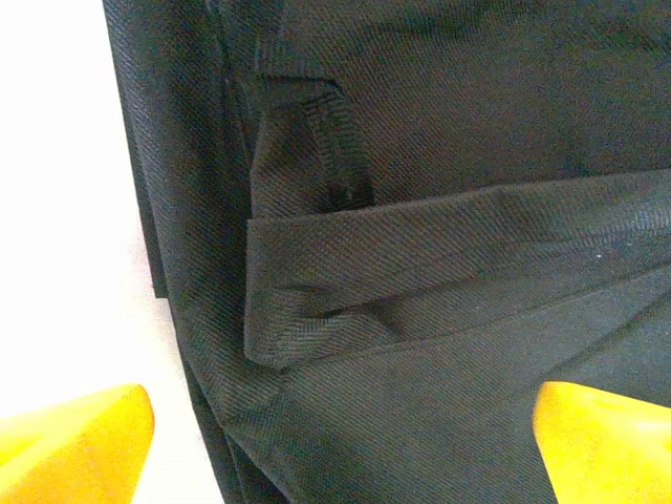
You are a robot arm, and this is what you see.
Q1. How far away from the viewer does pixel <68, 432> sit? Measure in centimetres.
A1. Roughly 7.0 centimetres

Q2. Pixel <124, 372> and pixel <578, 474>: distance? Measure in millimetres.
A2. Roughly 153 millimetres

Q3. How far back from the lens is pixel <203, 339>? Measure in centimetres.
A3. Roughly 12.1 centimetres

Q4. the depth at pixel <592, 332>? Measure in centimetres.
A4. Roughly 17.4 centimetres

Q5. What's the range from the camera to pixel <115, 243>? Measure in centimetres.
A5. Roughly 15.8 centimetres

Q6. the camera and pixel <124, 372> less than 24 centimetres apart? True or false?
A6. True

